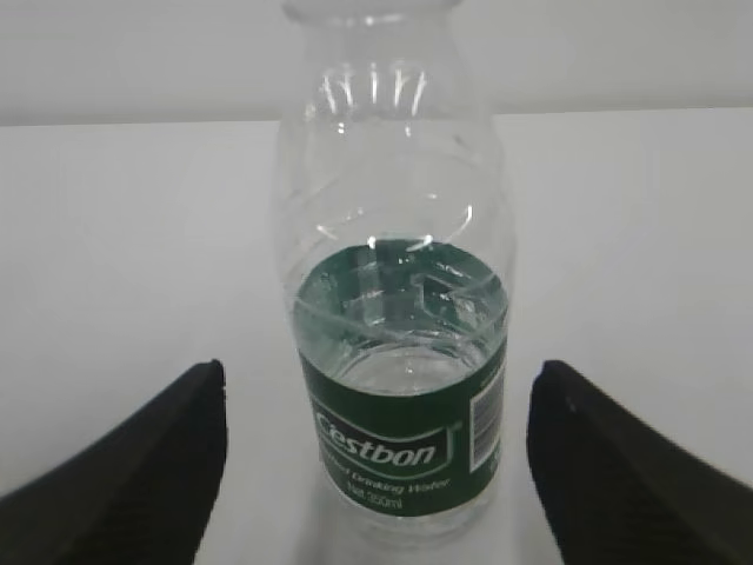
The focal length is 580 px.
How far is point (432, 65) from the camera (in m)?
0.406
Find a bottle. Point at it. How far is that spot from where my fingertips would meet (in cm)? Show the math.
Where the fingertips would meet: pixel (373, 382), depth ≈ 12.1 cm
Bottle: pixel (393, 234), depth ≈ 31.1 cm
Ahead = object depth − fingertip depth = 31.1 − 12.1 = 19.0 cm
Right of the fingertips ≈ 0.9 cm
Down from the fingertips ≈ -4.0 cm
Straight-line distance = √(ahead² + right² + down²) = √(19.0² + 0.9² + (-4.0)²) = 19.4 cm
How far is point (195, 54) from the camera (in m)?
0.424
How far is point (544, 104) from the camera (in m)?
0.414
